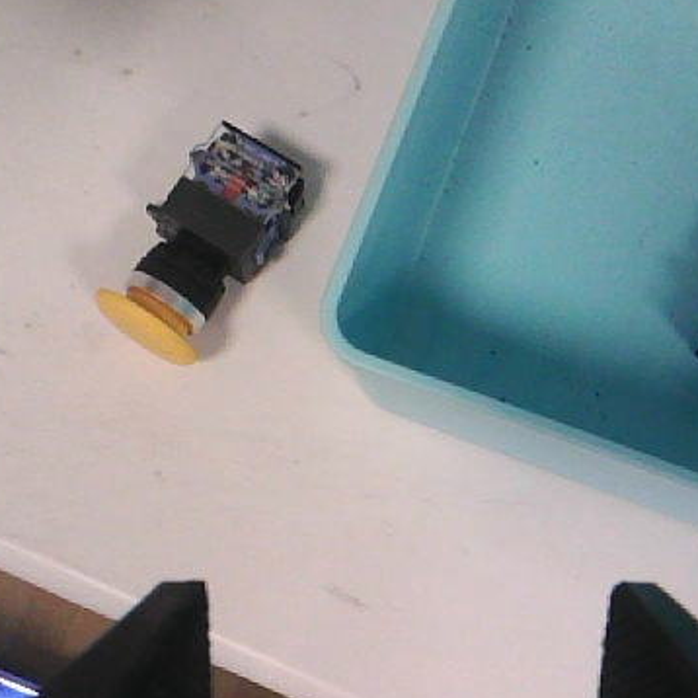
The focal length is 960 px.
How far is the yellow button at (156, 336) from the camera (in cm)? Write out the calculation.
Physical size ≈ 3.8 cm
Edge pixels: (95, 295), (194, 361)
Size in the image = sqrt((194 - 95)^2 + (361 - 295)^2) = 119 px
Distance = focal length * physical size / size in the image = 960 * 3.8 / 119 = 30.7 cm
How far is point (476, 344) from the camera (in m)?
0.341
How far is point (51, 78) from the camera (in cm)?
35.3
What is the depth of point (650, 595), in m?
0.107
